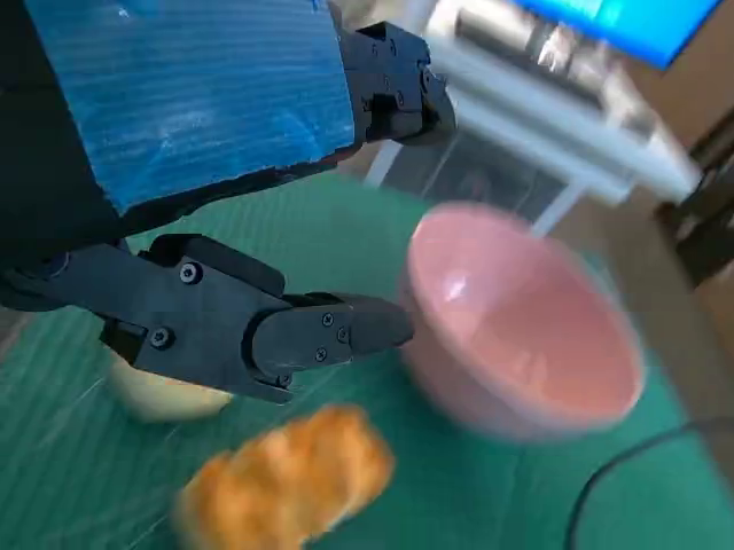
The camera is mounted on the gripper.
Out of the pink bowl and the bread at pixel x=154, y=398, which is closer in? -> The bread
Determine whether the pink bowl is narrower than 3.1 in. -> No
